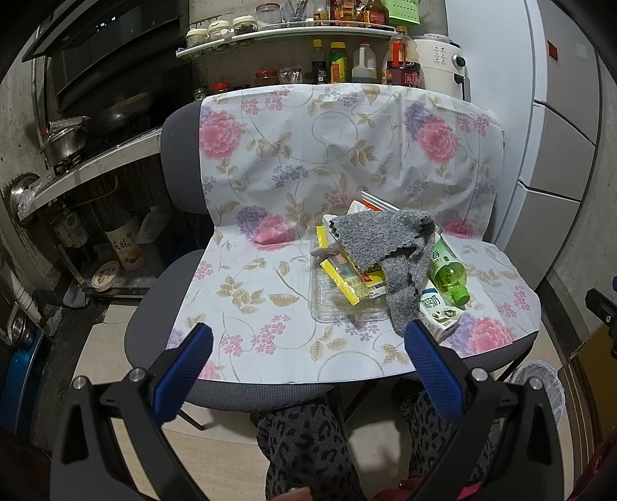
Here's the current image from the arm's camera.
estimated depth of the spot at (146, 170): 35.5 inches.
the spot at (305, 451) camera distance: 10.3 inches.
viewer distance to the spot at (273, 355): 12.8 inches.
